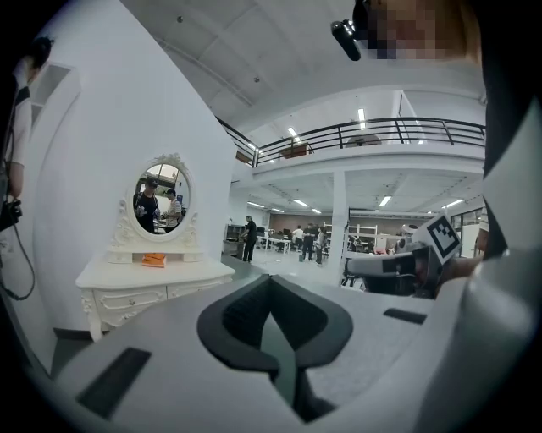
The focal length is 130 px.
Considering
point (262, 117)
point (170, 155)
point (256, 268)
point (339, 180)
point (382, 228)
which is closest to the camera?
point (170, 155)

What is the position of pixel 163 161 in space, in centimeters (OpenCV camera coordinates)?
(-84.4, -41.9, 80.0)

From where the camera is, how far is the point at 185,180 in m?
1.004

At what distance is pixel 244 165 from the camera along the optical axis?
11.808 ft

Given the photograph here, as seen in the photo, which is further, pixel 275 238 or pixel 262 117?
pixel 275 238

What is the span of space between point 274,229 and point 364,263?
561.1 cm

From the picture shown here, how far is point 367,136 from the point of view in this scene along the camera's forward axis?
2.329 meters

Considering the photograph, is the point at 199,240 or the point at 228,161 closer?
the point at 199,240

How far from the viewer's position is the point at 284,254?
598.8 centimetres

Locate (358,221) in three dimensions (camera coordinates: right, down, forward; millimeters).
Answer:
(4287, 361, 5493)

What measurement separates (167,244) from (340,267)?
2667mm

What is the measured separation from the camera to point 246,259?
424.1cm

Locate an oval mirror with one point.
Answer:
[163, 196]

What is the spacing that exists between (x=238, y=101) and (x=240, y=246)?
18.400ft

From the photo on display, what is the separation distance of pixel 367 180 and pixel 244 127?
474.8 cm

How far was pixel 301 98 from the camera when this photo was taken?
312.9 centimetres

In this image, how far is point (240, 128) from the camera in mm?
4630

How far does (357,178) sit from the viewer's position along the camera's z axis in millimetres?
2671
